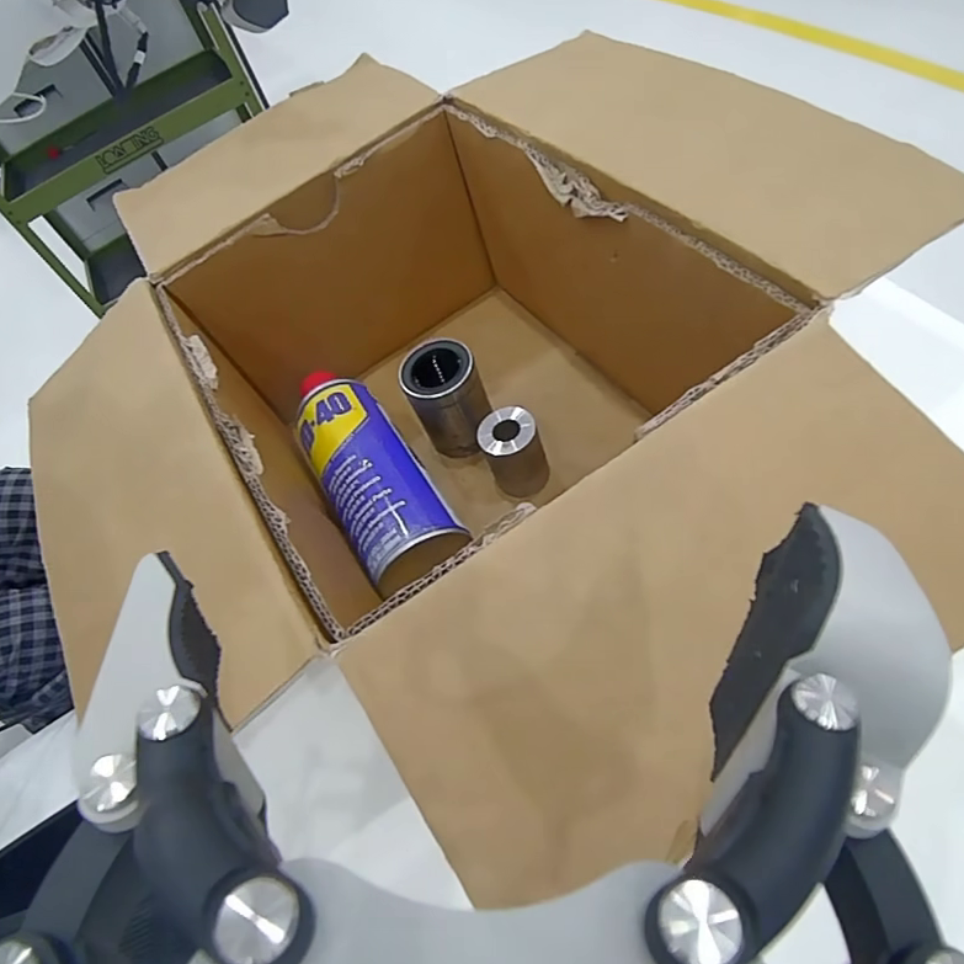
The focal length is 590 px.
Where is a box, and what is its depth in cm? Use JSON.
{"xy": [638, 233], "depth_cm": 29.4}
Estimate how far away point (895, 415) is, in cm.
20.6
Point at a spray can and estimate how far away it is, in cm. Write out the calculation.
Position in the image: (397, 522)
Endpoints: (328, 500), (408, 447)
Span in pixels = sqrt((408 - 328)^2 + (500 - 447)^2) = 96 px
Actual span ≈ 6.0 cm
Depth = focal length * actual span / span in pixels = 590 * 6.0 / 96 = 36.9 cm
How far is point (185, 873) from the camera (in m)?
0.066
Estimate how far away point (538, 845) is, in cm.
18.1
